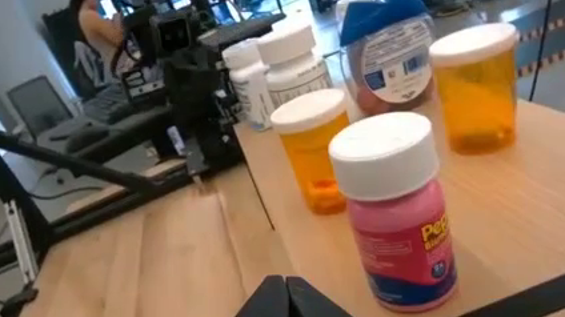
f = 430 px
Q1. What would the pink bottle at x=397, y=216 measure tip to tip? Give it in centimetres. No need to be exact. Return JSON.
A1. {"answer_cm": 8}

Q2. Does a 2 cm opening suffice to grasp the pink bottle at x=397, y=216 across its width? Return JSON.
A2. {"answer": false}

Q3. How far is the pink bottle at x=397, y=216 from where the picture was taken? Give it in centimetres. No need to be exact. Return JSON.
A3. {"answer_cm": 16}

